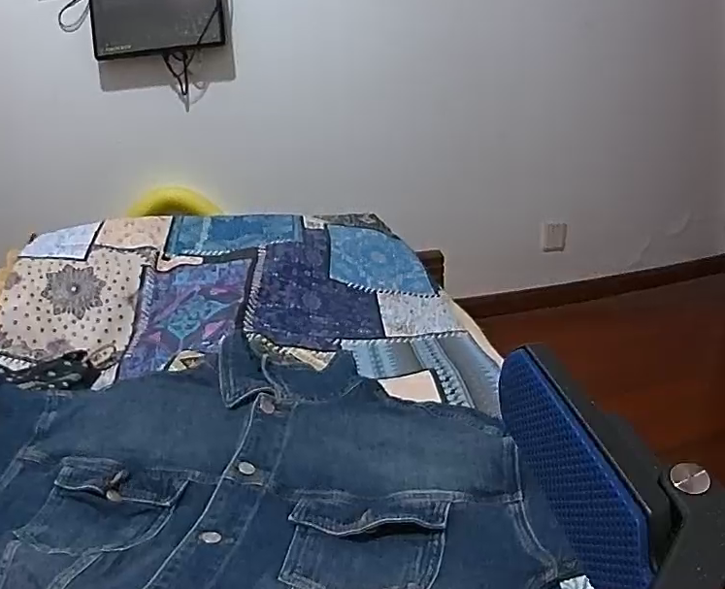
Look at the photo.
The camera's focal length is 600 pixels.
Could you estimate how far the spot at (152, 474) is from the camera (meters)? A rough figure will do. Close to 0.5 m.
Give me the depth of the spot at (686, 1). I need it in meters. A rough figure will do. It's roughly 1.7 m from the lens.
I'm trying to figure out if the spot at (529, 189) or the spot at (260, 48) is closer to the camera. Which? The spot at (260, 48).
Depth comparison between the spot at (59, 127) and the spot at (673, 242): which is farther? The spot at (673, 242) is further.
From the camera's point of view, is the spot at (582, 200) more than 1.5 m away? yes
